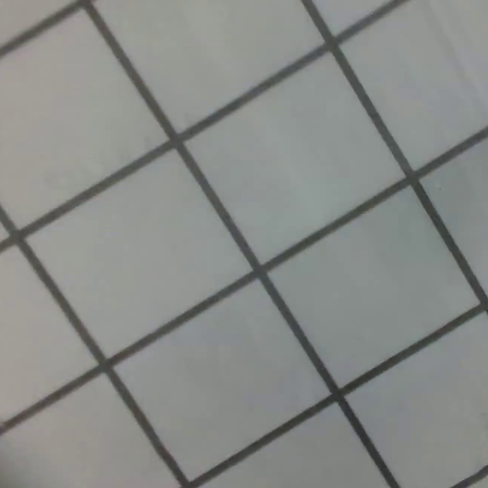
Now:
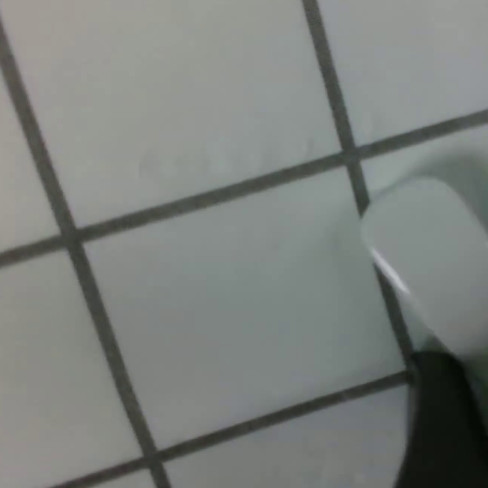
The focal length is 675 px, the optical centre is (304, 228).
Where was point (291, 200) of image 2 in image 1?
[146, 171]
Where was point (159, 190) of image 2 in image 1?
[62, 186]
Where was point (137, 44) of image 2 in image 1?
[24, 102]
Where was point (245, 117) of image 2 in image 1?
[101, 128]
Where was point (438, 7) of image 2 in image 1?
[202, 26]
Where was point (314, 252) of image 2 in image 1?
[171, 200]
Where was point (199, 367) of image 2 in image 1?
[119, 290]
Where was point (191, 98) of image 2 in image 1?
[66, 125]
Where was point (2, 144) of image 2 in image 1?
out of view
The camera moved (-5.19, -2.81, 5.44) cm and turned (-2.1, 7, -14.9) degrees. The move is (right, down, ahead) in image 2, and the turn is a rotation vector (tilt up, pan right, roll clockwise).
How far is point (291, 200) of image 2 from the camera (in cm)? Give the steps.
In image 1: (146, 171)
Lens distortion: small
With the camera's turn undone = (146, 171) rotated by (2.1, -7, 14.9) degrees = (80, 92)
Shift in x = 80 - 291 = -211 px
Pixels from centre = 80 - 304 = -224 px
Depth = (focal length * move right - pixels from centre * move ahead) / shift = (675 * (-5.19) - (-224) * 5.44) / (-211) = (-3503.25 - (-1218.56)) / (-211) = -2284.69 / (-211) = 10.8 cm
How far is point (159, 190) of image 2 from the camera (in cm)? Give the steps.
In image 1: (62, 186)
Lens distortion: small
With the camera's turn undone = (62, 186) rotated by (2.1, -7, 14.9) degrees = (-13, 83)
Shift in x = -13 - 159 = -172 px
Pixels from centre = -13 - 304 = -317 px
Depth = (focal length * move right - pixels from centre * move ahead) / shift = (675 * (-5.19) - (-317) * 5.44) / (-172) = (-3503.25 - (-1724.48)) / (-172) = -1778.77 / (-172) = 10.3 cm
